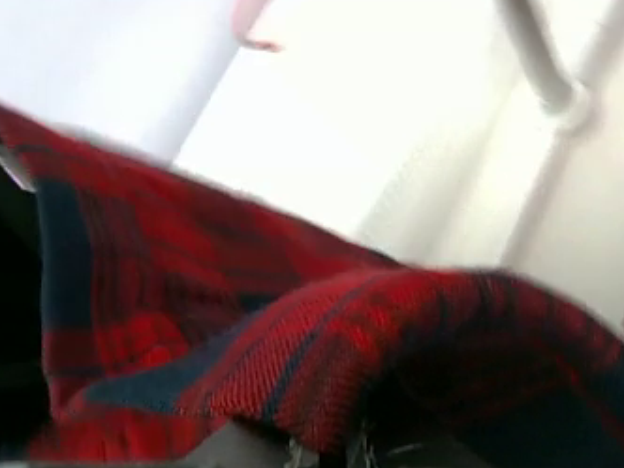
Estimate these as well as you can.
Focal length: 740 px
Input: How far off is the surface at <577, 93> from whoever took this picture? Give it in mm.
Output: 639 mm
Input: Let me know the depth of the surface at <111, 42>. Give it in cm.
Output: 86.6 cm
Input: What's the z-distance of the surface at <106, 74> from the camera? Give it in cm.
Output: 86.6 cm
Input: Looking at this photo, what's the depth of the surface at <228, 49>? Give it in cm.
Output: 98.3 cm
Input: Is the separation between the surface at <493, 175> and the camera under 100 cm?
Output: Yes
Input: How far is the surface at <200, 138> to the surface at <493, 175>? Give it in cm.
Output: 42.7 cm
